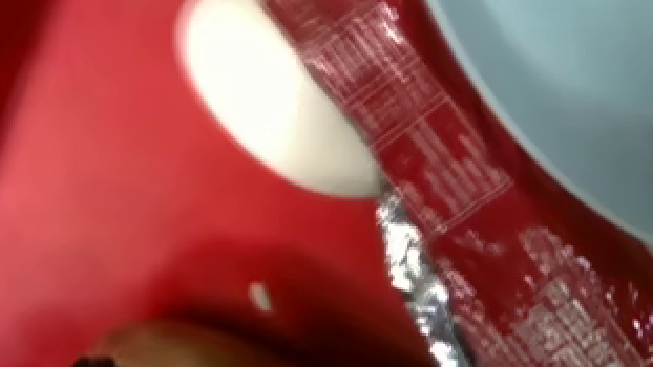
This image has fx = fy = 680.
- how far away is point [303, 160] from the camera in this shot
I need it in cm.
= 12.6
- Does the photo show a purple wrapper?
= no
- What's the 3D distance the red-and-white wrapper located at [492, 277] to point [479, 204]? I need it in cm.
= 1.4
